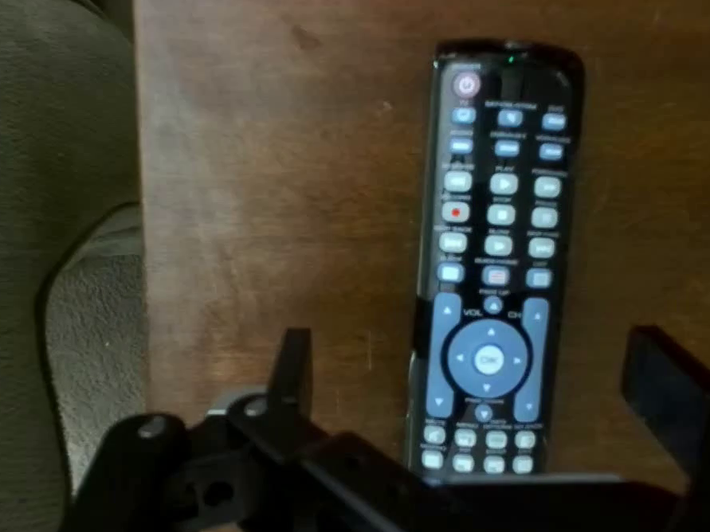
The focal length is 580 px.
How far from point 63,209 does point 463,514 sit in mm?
262

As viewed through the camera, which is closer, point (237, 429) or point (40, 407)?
point (237, 429)

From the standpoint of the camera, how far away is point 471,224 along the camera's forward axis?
7.62 inches

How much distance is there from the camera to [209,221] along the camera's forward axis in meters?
0.218

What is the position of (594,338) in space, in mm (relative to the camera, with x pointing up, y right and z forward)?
(-28, 92, 223)

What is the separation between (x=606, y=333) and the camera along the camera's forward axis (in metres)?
0.223

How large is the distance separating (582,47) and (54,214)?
0.234 m

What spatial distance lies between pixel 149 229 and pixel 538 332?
5.69 inches

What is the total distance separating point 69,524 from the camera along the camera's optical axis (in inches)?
3.35

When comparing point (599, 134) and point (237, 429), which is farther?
point (599, 134)

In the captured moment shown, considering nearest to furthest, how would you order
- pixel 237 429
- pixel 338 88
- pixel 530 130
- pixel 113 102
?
pixel 237 429 → pixel 530 130 → pixel 338 88 → pixel 113 102

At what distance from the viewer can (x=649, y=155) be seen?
8.46 inches

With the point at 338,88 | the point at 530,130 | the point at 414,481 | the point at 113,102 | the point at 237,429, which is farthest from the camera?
the point at 113,102

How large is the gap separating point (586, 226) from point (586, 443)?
3.40 inches

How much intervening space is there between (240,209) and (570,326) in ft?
0.436

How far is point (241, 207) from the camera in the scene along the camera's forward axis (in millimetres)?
218

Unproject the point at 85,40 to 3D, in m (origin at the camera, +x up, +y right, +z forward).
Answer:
(0.138, -0.164, 0.359)

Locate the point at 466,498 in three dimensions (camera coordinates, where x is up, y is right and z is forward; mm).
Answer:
(-35, 17, 88)

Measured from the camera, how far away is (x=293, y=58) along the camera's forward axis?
21.2 centimetres

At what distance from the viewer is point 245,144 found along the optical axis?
21.5 centimetres

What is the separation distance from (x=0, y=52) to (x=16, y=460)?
0.171 metres

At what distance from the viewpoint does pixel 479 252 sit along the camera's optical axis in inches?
7.65

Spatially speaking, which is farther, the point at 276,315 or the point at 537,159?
the point at 276,315
